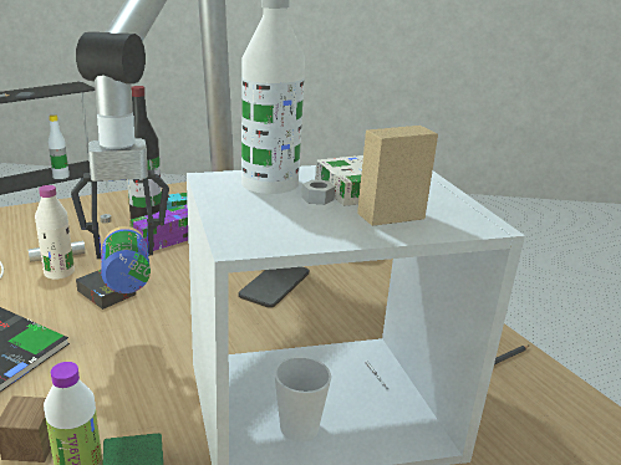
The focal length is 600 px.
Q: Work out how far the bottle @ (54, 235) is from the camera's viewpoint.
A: 1.037 metres
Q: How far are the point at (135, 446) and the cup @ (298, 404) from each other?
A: 0.201 metres
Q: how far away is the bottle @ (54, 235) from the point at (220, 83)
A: 0.415 metres
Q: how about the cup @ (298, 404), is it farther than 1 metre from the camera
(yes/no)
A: No
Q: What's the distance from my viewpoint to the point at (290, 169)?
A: 0.699 metres
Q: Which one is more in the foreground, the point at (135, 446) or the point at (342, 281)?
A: The point at (135, 446)
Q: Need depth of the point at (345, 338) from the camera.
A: 0.976 metres
